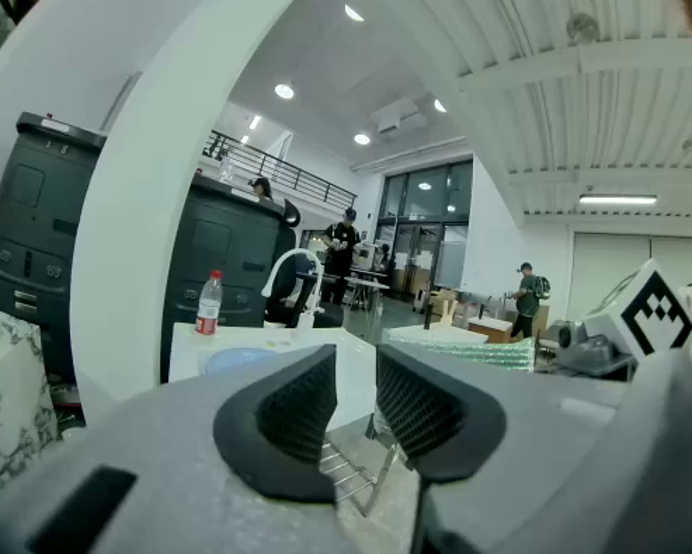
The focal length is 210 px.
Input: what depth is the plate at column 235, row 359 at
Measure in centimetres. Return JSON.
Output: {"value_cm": 58}
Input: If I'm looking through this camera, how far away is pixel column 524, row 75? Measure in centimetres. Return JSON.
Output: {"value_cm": 85}
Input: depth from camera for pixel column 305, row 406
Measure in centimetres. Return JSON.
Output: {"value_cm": 9}
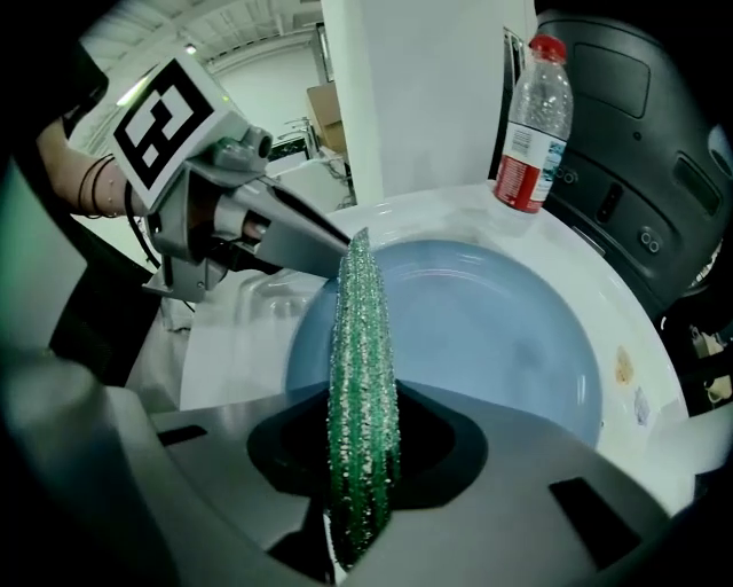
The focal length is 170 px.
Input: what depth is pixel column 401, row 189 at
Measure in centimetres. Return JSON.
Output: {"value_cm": 26}
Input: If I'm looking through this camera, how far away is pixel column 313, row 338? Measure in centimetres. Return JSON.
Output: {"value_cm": 13}
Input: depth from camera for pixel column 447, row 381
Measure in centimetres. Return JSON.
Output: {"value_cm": 12}
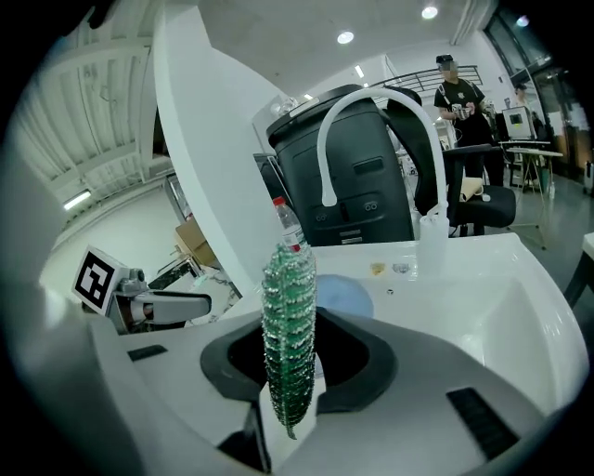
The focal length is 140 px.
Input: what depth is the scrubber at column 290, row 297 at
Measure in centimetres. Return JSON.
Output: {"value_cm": 6}
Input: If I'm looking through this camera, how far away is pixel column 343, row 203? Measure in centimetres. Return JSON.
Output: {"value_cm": 59}
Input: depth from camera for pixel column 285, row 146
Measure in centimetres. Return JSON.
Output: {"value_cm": 59}
